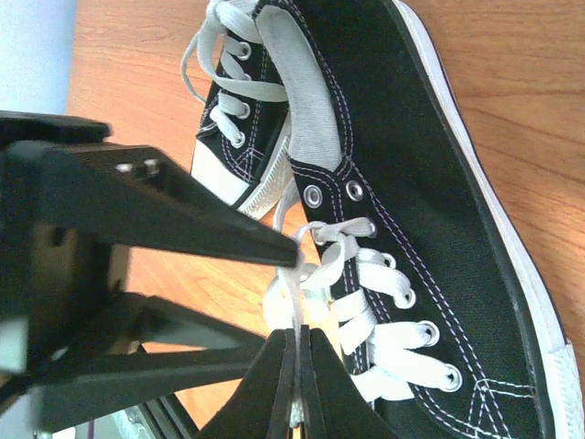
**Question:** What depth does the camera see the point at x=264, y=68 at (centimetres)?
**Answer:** 20.5 centimetres

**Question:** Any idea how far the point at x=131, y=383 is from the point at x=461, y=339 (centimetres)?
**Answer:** 11.8 centimetres

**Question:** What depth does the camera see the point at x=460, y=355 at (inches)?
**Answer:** 5.3 inches

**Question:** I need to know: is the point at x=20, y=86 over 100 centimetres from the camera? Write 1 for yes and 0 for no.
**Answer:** 0

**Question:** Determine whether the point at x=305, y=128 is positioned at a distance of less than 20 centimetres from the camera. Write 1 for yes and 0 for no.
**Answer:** 1

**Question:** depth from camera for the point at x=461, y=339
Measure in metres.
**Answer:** 0.135 metres

